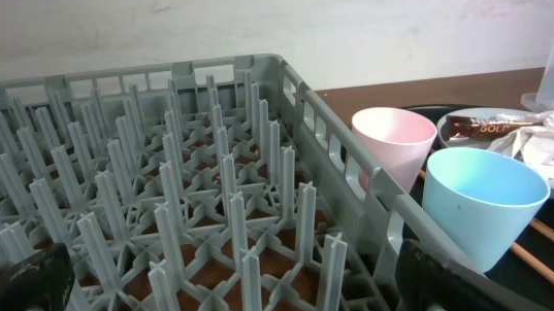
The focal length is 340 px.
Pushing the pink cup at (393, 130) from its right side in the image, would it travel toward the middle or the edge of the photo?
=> the middle
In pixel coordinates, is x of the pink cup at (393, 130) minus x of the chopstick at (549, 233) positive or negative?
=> negative
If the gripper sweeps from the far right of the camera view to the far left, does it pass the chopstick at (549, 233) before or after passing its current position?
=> before
